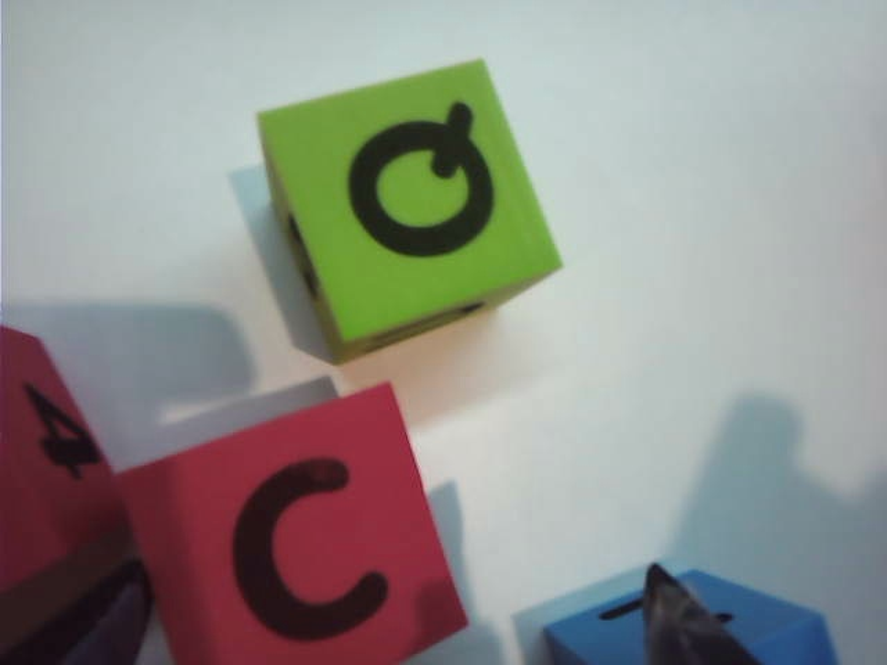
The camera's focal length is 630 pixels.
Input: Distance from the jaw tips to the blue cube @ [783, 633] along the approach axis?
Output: Around 2.5 cm
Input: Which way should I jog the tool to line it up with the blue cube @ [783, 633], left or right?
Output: Right
